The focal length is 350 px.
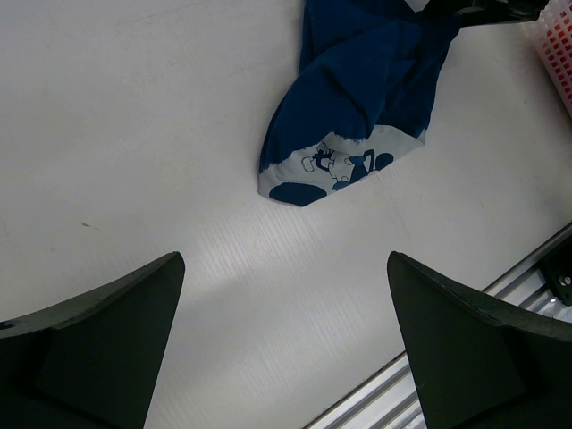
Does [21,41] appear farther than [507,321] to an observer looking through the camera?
Yes

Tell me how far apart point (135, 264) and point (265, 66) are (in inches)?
9.86

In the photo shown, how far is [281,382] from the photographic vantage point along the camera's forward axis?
1.131 feet

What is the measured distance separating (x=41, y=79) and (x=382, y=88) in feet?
1.055

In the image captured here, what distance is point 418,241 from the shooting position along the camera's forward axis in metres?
0.415

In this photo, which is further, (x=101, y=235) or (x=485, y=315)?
(x=101, y=235)

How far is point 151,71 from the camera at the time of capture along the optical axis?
0.352 m

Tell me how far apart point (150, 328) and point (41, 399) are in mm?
49

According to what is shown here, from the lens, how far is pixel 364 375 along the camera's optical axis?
0.371 meters

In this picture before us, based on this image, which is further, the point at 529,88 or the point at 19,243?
the point at 529,88

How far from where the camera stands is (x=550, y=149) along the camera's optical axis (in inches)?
19.84

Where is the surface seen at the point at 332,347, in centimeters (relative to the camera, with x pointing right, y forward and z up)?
(4.6, 36.5, -13.3)

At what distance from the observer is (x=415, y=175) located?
426 millimetres

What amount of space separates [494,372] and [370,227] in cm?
33.0

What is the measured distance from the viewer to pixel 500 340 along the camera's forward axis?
7.0cm

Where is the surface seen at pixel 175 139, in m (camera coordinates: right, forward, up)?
(-0.113, 0.349, 0.080)

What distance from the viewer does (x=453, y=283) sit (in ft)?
0.345

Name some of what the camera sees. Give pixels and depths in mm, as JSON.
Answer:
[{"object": "navy t-shirt", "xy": [357, 99], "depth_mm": 331}, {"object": "basket", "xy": [559, 46], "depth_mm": 487}]
